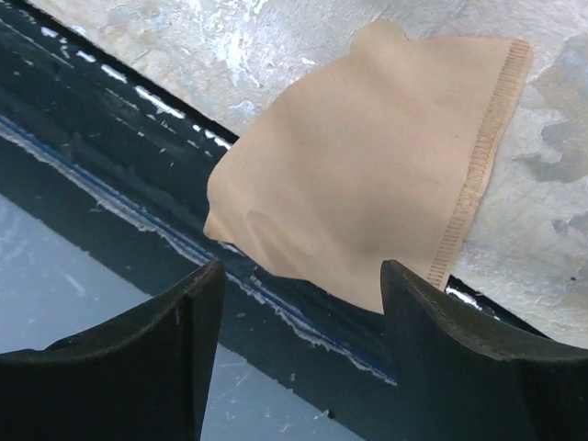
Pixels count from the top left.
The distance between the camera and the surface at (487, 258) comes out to 0.16 m.
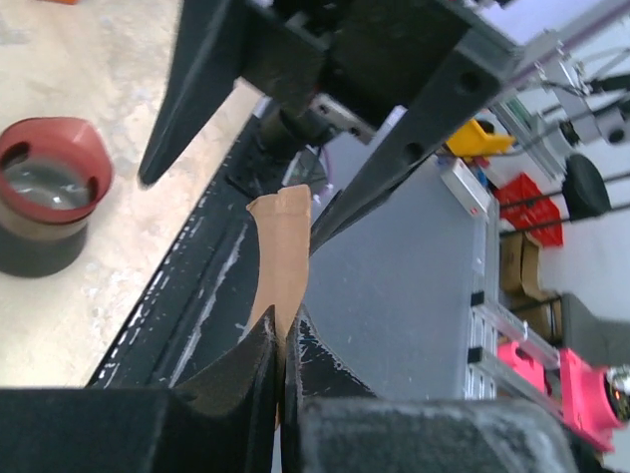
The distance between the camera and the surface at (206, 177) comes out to 0.53 m.
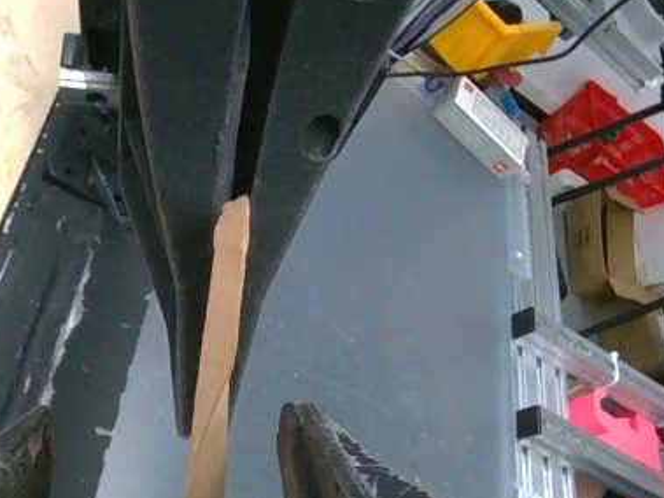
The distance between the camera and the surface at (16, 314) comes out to 0.45 m.
